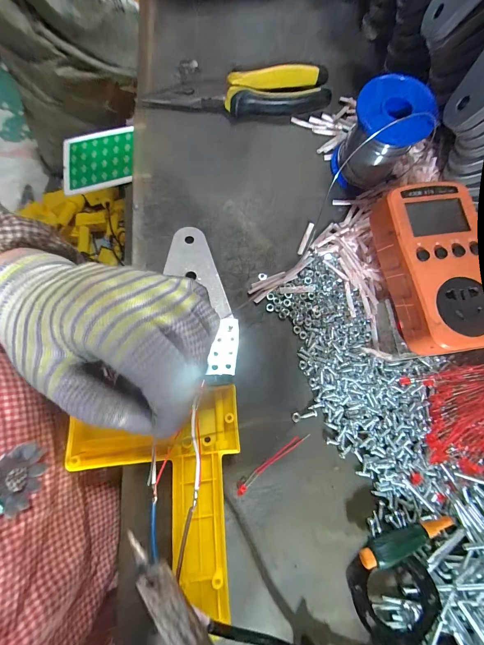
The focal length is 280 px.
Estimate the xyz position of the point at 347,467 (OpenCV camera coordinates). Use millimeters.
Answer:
(86, 117, 223)

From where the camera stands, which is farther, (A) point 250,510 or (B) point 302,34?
(B) point 302,34

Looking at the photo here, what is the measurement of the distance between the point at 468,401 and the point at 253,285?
0.632ft

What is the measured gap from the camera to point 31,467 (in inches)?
6.54

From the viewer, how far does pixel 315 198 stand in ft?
0.867

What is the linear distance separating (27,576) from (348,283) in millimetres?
290

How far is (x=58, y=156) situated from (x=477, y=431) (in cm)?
139.7

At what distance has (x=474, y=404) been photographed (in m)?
0.212

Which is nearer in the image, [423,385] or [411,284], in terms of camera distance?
[411,284]

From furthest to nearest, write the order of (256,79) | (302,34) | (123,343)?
(302,34)
(256,79)
(123,343)

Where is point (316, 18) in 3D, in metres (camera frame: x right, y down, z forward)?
(0.080, -0.327, 0.296)

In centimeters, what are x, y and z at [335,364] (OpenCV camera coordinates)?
(7.7, 3.5, 22.8)

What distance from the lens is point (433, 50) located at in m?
0.221

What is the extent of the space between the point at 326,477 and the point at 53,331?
0.711ft

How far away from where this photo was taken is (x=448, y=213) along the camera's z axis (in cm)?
19.8

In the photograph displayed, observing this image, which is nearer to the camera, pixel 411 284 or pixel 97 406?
pixel 97 406

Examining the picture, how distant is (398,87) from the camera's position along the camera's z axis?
21.3 cm

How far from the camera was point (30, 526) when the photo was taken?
16.3 cm

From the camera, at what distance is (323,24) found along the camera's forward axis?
295 millimetres

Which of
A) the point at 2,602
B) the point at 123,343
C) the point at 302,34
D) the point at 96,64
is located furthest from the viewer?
the point at 96,64

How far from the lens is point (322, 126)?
275 mm

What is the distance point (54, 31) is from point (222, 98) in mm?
880

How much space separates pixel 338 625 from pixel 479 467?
0.157 m
